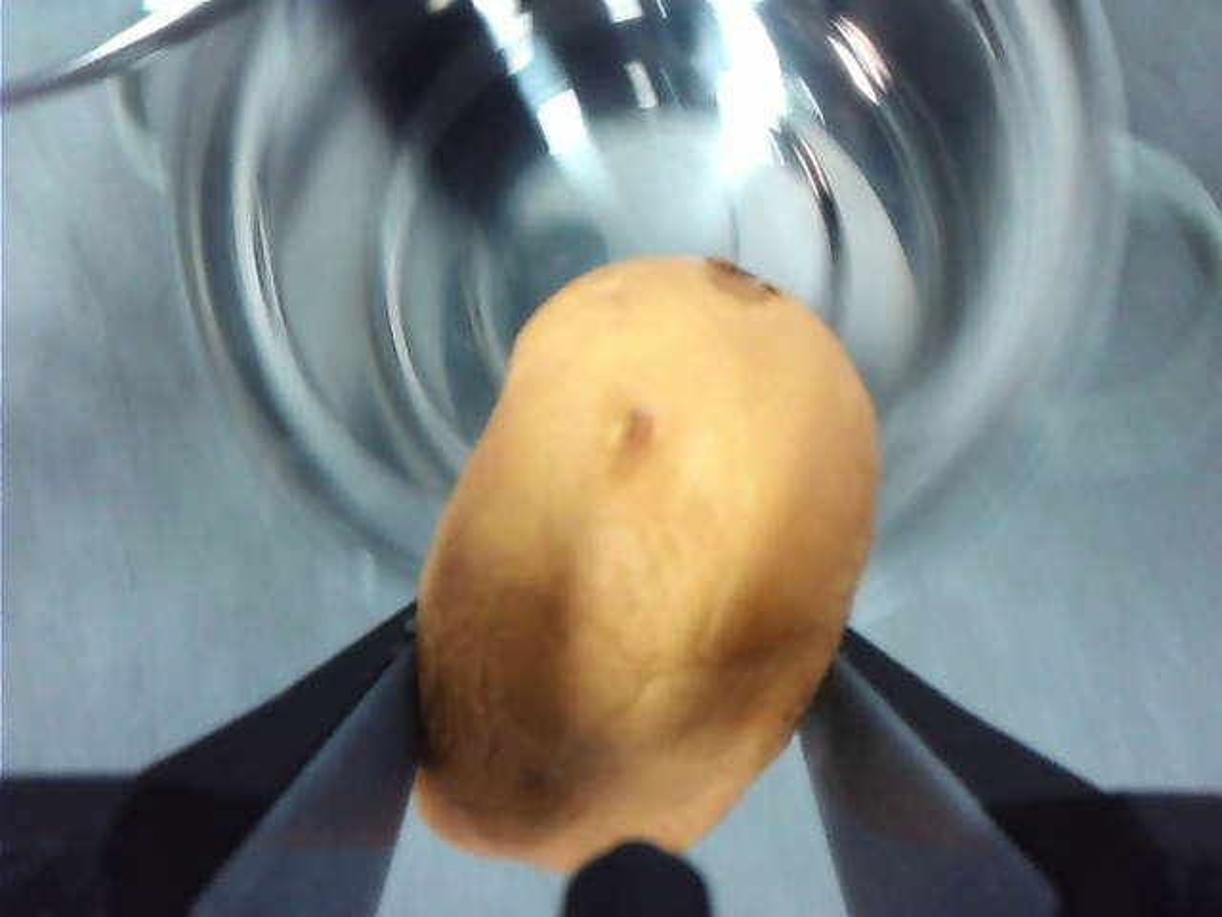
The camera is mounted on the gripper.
width of the potato? Give it in inches. Just the number. Answer: 1.9
Give me the range from the camera to the potato. Give it in inches. Just the number. Answer: 3.3
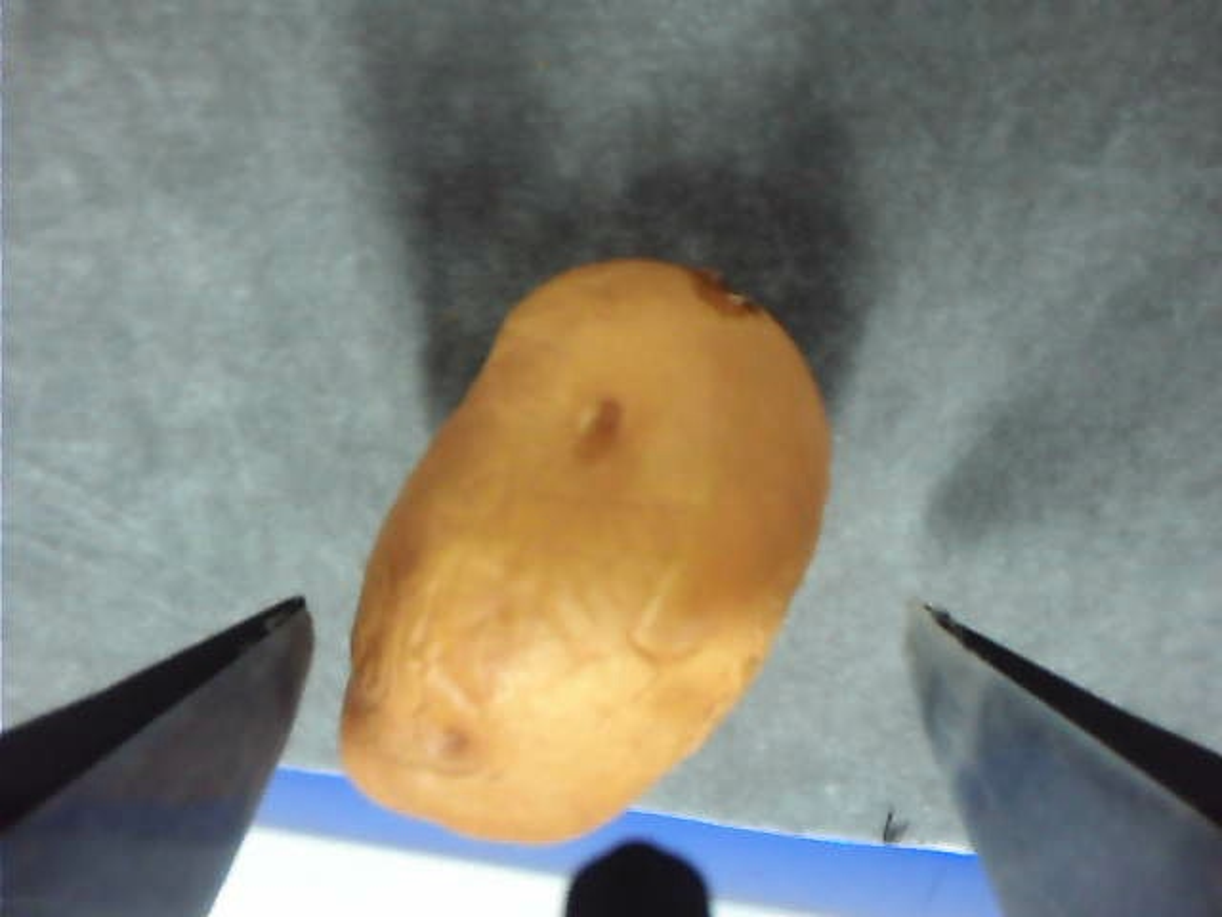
Give me the range from the camera to the potato. Give it in inches. Just the number. Answer: 3.9
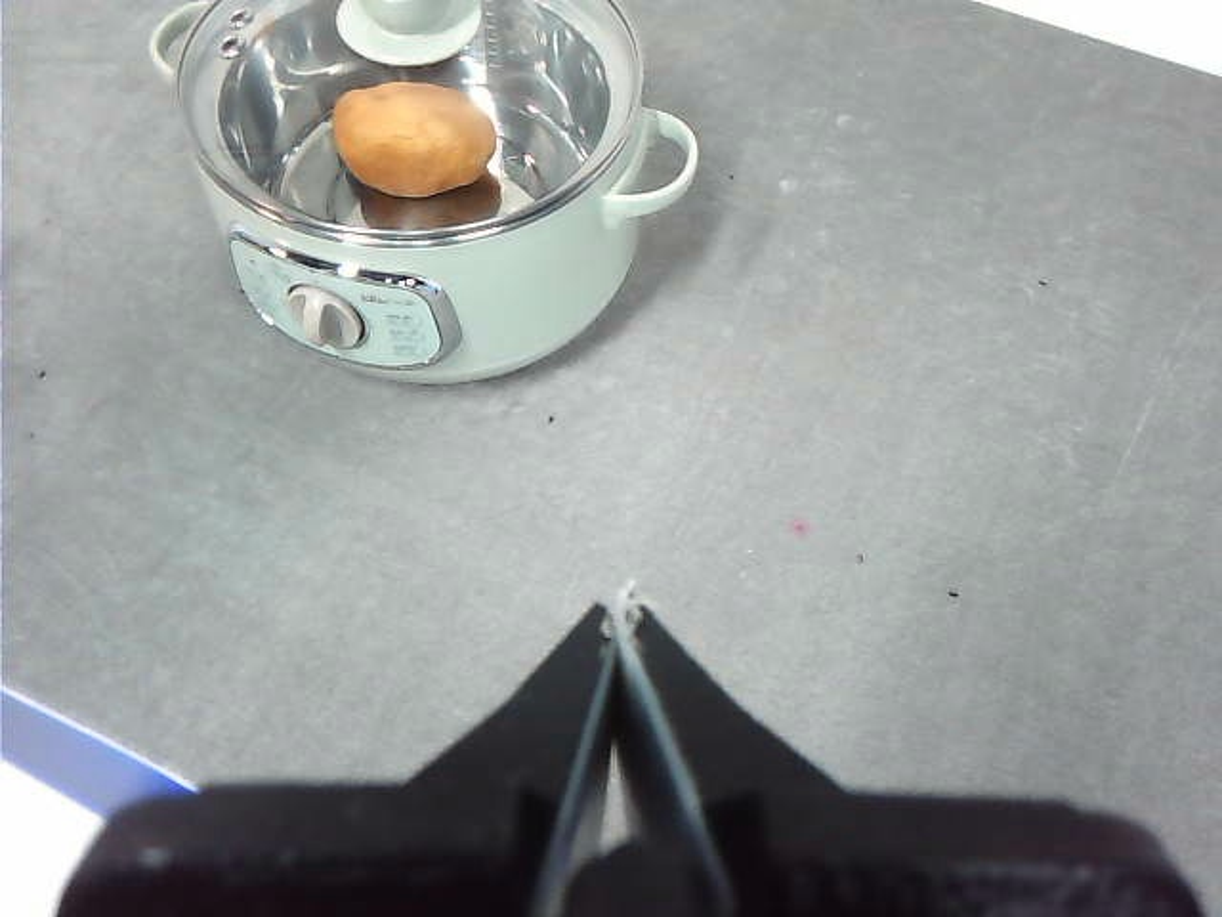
Give me the range from the camera to the handle at pixel (663, 125). Give it in inches. Just the number. Answer: 18.4
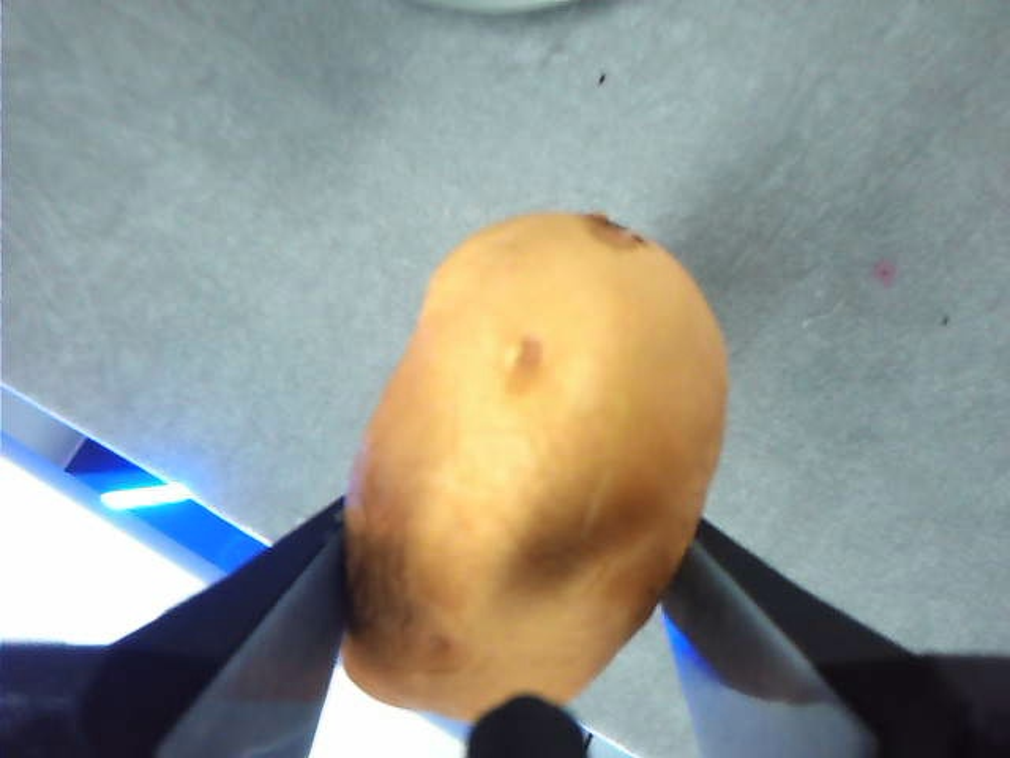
Give me the range from the camera to the potato. Give it in inches. Just the number. Answer: 3.3
